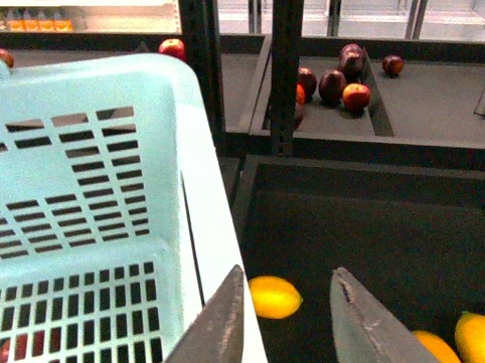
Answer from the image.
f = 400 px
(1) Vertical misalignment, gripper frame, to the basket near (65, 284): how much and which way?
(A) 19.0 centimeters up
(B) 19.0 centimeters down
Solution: B
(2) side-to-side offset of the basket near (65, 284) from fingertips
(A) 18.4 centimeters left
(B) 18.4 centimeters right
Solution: A
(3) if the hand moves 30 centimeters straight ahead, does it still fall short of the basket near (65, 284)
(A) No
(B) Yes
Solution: A
